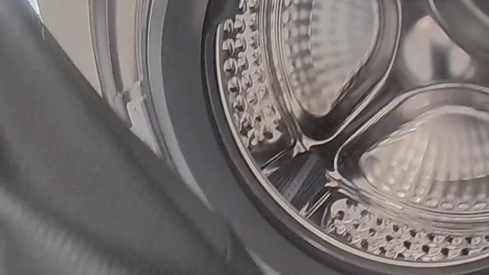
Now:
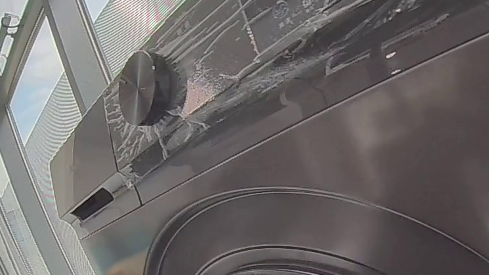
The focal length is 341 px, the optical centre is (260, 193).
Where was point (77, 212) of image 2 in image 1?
out of view
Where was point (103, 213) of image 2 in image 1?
out of view
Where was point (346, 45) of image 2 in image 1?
out of view
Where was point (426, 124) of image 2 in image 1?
out of view
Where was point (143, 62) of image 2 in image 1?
out of view
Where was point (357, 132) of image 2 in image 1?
out of view
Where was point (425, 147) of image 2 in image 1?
out of view
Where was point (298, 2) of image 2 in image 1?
out of view
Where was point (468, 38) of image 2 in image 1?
out of view
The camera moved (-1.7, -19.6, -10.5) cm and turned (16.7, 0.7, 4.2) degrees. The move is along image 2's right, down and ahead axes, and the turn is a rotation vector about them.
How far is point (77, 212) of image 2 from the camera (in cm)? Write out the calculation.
In image 1: out of view, so can't triangulate
Estimated depth ≈ 41.0 cm
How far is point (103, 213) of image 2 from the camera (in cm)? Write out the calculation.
In image 1: out of view, so can't triangulate
Estimated depth ≈ 37.6 cm
